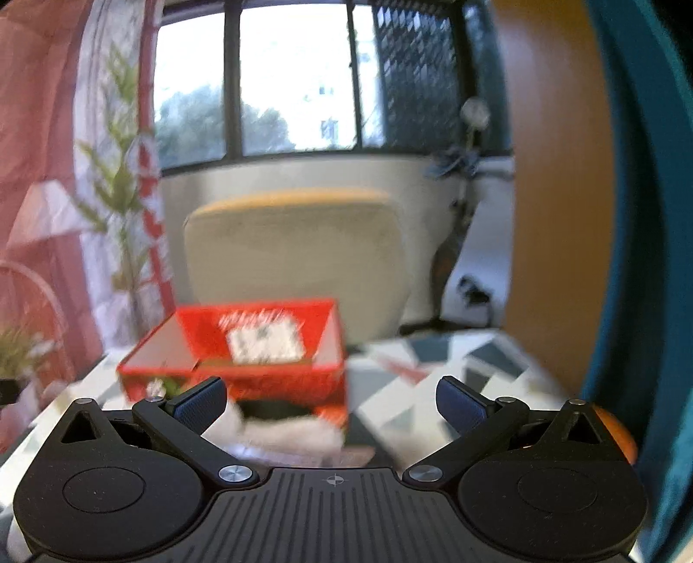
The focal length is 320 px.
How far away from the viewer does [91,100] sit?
0.519m

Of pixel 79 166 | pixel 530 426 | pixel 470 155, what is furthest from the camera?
pixel 470 155

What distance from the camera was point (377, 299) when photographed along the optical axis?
0.652 m

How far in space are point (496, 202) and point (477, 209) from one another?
19.3 centimetres

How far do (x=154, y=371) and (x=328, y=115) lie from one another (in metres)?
1.792

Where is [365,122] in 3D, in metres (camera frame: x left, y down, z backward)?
(-0.207, -1.077, -1.716)

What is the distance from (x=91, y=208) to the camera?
607 millimetres

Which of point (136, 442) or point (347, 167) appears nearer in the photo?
point (136, 442)

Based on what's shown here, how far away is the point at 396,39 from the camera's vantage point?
5.097ft

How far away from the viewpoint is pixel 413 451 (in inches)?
14.86

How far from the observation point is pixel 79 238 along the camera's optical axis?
0.573 metres

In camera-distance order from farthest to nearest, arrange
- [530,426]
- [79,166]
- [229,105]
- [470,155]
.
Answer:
[229,105]
[470,155]
[79,166]
[530,426]

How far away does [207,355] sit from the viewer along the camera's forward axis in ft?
1.932

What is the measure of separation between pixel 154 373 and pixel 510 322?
70.9cm

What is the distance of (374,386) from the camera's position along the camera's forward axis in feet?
1.730

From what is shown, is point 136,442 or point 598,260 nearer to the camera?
point 136,442

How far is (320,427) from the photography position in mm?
355

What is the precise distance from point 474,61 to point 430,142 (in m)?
0.709

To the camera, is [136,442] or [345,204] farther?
[345,204]

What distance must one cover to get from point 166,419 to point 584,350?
589 mm

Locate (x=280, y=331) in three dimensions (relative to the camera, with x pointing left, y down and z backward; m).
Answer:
(0.090, 0.051, -0.575)

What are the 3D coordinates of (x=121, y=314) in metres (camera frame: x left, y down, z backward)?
(0.568, 0.030, -0.745)

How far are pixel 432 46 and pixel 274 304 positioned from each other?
2144 millimetres
